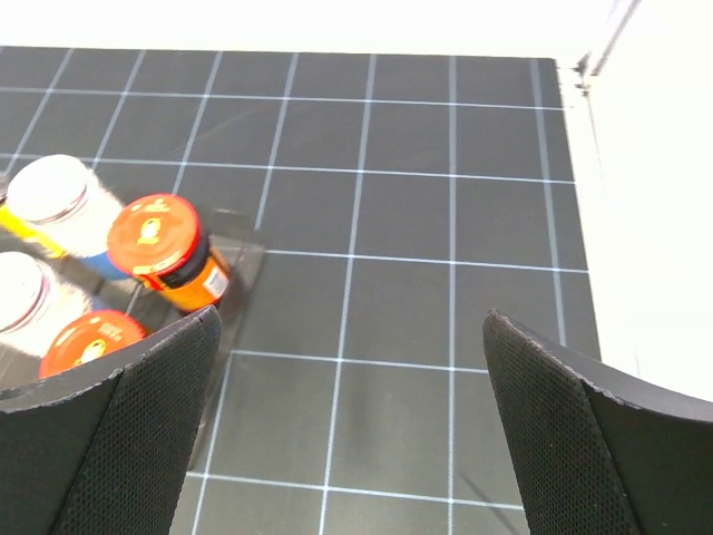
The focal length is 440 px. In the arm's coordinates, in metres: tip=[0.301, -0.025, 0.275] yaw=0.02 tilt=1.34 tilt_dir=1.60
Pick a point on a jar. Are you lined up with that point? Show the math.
Jar: pixel (40, 301)
Where the gripper would land if lowered straight down: (367, 422)
Offset right in the image ≈ -0.213 m
Offset up in the image ≈ 0.056 m
Image right, in the arm's axes = (cos(yaw), sin(yaw)) = (cos(0.02), sin(0.02)) = (1.000, 0.020)
Image up, in the arm's axes = (-sin(yaw), cos(yaw)) = (-0.020, 1.000)
Move = offset right · image right + offset up · image up = -0.213 · (1.000, 0.020) + 0.056 · (-0.020, 1.000) = (-0.214, 0.052) m
Target = tip + move = (0.301, -0.025) + (-0.214, 0.052) = (0.087, 0.027) m
Distance to move = √((-0.214)² + 0.052²) = 0.220 m
Lined up (within 0.02 m)? 0.220 ≥ 0.02, so no
